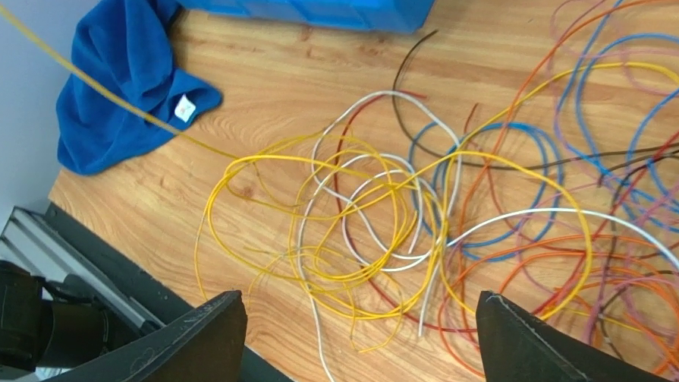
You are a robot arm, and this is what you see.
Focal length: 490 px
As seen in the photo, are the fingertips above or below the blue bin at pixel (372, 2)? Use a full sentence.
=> In the photo, the fingertips are below the blue bin at pixel (372, 2).
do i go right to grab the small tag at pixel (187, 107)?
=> Nope.
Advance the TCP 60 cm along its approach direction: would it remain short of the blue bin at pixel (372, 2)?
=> Nope.
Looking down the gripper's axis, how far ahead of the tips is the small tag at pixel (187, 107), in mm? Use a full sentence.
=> Depth-wise, along the approach, the small tag at pixel (187, 107) lies in front of the fingers by 354 mm.
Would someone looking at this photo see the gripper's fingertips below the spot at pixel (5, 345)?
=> Nope.
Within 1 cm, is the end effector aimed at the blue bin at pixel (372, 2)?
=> Nope.
